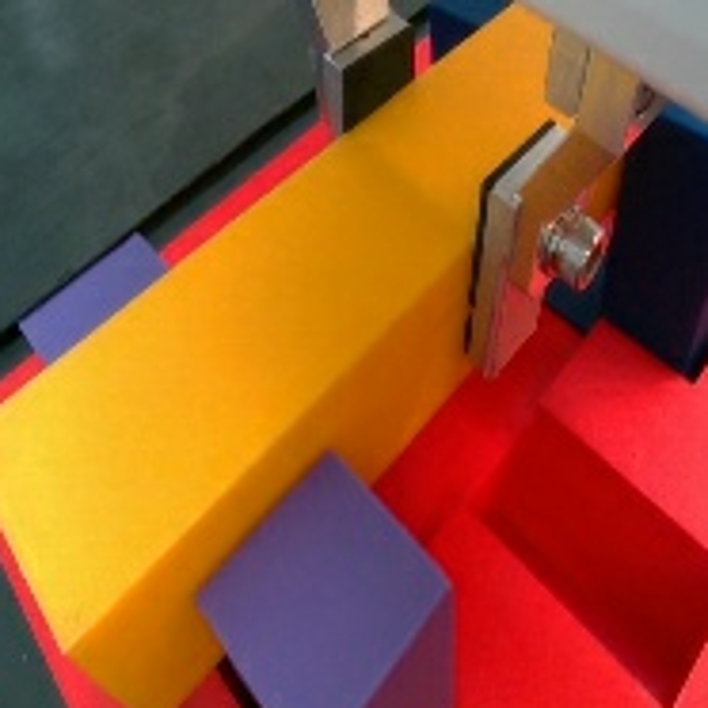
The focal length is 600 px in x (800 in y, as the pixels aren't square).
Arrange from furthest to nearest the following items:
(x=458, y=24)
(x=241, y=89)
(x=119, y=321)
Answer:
(x=241, y=89) > (x=458, y=24) > (x=119, y=321)

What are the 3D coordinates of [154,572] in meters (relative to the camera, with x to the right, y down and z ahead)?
(-0.029, 0.024, 0.088)

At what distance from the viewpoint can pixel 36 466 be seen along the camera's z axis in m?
0.097

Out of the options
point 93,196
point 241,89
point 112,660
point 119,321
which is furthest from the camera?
point 241,89

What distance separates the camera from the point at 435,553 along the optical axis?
0.154m

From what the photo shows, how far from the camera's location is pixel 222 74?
339 millimetres

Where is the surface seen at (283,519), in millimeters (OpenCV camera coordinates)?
(-12, 21, 102)

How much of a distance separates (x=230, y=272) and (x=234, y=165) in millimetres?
248

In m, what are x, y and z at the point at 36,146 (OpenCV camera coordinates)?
(-0.153, -0.075, 0.300)

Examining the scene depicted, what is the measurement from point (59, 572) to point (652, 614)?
161mm

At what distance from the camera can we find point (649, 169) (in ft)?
0.492

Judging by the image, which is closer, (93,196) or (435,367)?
(435,367)

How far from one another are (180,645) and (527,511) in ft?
0.422

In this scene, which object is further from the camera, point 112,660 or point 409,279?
point 409,279

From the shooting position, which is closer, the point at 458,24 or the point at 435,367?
the point at 435,367

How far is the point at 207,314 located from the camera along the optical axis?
110 mm

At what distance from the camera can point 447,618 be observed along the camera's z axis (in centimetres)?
9.6

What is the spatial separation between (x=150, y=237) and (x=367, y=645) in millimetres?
272

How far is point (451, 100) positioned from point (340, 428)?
0.066m

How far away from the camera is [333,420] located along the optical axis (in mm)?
106

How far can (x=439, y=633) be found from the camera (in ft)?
0.318

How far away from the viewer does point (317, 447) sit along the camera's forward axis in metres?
0.106
